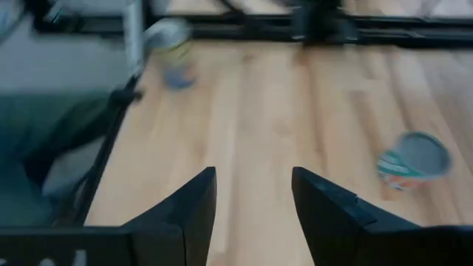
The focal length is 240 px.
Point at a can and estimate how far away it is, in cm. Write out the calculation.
Pixel: (416, 162)
Edges: (401, 136), (423, 183)
Size in the image = √((423 − 401)² + (183 − 136)²) = 52 px
Real size ≈ 6.3 cm
Distance from the camera = focal length × real size ÷ size in the image = 240 × 6.3 ÷ 52 = 29.1 cm
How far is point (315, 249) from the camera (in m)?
0.08
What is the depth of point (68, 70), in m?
0.47
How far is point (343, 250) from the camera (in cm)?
6.7
